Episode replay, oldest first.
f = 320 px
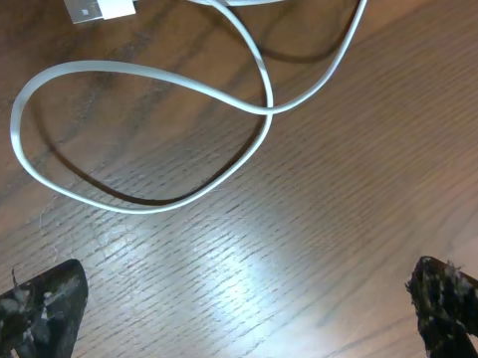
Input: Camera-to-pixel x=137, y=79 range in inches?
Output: About 5.8 inches from the camera.
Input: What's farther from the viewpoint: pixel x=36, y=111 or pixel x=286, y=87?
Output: I think pixel x=286, y=87.
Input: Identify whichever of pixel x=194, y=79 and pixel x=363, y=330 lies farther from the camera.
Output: Pixel x=363, y=330, I'd say.
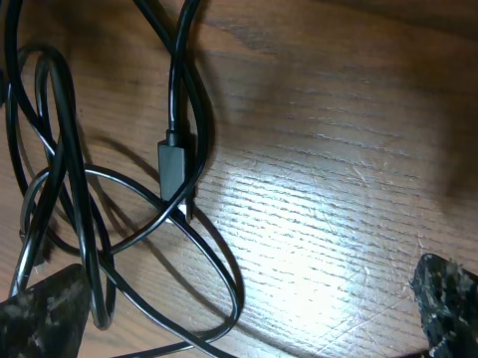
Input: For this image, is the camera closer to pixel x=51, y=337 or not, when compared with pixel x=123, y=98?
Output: Yes.
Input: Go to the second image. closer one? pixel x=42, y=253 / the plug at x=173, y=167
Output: The plug at x=173, y=167 is nearer the lens.
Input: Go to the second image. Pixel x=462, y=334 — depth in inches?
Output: Estimated at 3.1 inches.
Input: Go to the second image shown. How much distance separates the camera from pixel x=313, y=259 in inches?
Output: Depth: 5.3 inches.
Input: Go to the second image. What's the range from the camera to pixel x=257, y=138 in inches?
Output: Looks like 5.0 inches.
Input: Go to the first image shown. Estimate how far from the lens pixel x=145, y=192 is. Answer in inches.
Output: 6.6 inches.
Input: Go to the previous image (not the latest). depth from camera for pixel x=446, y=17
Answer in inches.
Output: About 6.7 inches from the camera.
